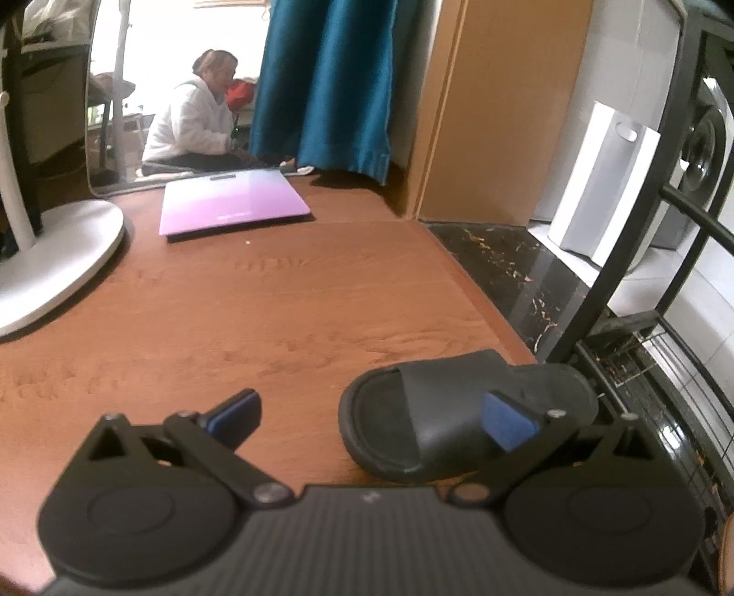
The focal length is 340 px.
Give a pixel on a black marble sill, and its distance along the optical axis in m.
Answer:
(514,271), 0.543 m

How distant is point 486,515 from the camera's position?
0.167 feet

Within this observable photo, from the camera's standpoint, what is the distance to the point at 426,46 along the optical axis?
455 mm

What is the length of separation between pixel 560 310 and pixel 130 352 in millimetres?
589

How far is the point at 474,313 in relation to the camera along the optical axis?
0.429 meters

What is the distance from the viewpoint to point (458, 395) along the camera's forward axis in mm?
248

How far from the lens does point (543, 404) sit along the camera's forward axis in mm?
295

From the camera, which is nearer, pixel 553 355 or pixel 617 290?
pixel 553 355

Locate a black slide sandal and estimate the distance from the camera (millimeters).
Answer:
(441, 413), 241 millimeters

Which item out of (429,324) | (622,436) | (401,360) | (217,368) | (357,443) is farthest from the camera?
(429,324)

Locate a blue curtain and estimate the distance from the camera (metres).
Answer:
[330, 83], 0.526 metres

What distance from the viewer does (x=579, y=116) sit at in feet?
1.831

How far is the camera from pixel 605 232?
588mm

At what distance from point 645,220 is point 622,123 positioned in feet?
1.401

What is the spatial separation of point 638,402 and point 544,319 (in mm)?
192

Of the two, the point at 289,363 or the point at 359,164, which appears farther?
the point at 359,164

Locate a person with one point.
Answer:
(193, 119)

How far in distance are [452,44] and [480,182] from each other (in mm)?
268

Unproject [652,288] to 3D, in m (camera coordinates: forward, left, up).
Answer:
(0.661, -0.739, 0.062)

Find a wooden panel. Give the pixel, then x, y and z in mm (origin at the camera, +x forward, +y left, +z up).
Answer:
(496, 110), at (491, -222, 353)

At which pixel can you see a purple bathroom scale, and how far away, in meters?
[230, 202], 0.537 meters

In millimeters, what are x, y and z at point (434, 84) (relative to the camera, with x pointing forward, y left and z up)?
(468, -108, 379)

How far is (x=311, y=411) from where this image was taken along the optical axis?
11.19 inches
